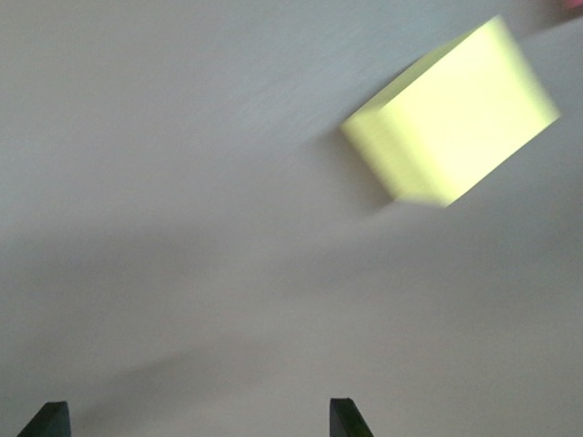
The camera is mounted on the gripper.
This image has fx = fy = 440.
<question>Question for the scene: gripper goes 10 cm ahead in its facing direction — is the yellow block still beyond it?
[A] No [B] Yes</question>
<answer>A</answer>
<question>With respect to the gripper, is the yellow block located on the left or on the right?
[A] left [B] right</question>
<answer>B</answer>
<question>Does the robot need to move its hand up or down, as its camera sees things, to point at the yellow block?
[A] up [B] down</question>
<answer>A</answer>
